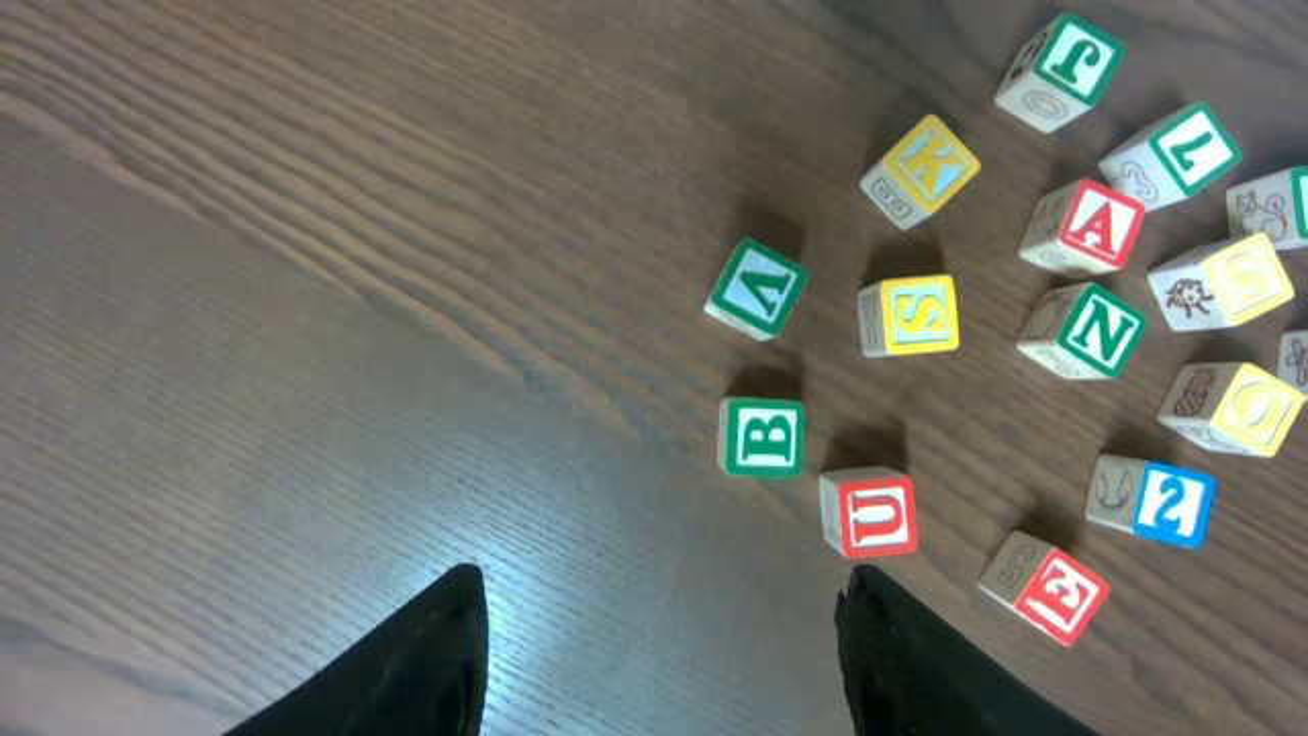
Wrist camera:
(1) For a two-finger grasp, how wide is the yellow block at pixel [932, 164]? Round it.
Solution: 3 cm.
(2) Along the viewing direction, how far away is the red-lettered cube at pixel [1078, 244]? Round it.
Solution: 26 cm.
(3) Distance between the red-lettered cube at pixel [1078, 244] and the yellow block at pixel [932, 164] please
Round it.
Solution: 7 cm.
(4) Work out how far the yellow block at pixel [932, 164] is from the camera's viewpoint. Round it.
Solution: 26 cm.
